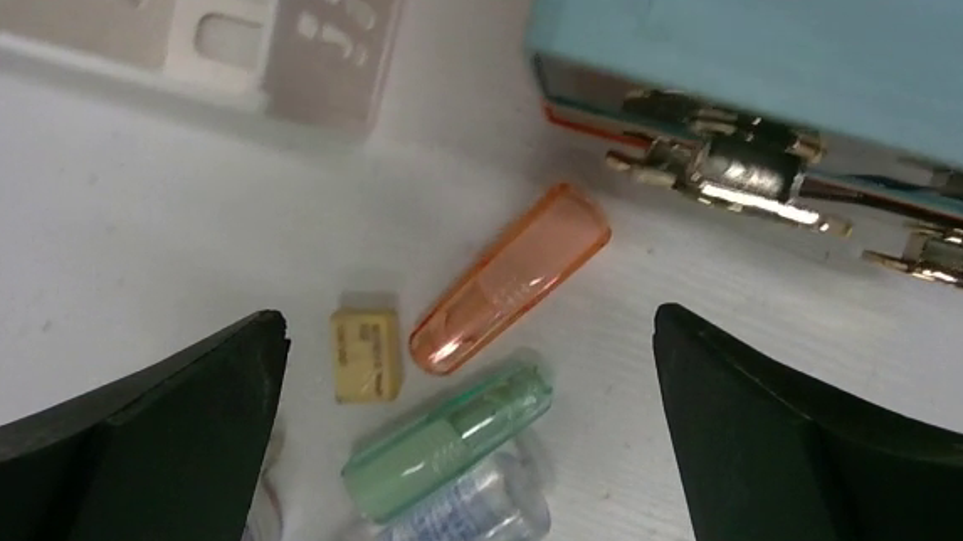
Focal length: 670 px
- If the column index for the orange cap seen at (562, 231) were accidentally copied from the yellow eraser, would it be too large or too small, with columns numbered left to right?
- Too small
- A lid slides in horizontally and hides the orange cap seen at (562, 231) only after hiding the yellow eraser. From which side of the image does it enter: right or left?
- Left
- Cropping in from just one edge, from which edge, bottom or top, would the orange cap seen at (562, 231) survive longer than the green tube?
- Bottom
